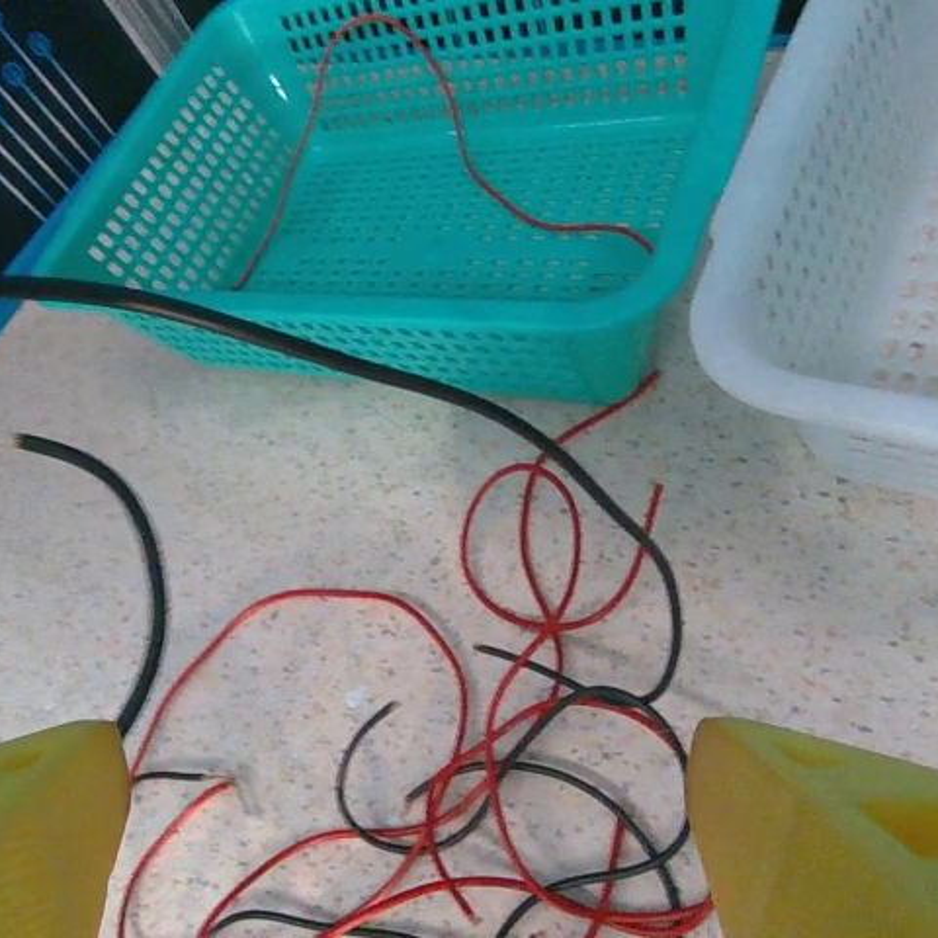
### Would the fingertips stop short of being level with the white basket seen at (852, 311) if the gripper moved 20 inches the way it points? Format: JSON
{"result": false}

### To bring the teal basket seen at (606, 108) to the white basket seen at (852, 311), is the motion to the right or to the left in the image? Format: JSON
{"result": "right"}

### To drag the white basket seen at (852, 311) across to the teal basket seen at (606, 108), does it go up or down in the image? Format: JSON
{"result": "up"}

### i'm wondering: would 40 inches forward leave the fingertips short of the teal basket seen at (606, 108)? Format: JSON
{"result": false}

